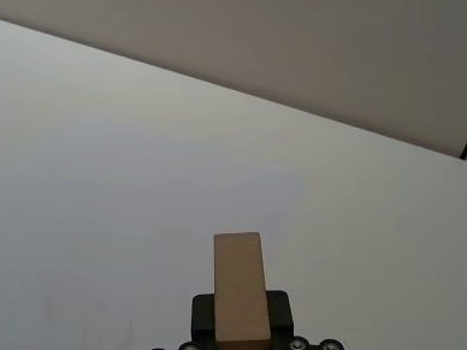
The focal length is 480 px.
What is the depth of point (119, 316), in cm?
26.5
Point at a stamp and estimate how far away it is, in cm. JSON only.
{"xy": [241, 300], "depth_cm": 15.9}
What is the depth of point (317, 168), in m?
0.397
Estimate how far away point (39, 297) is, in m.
0.267
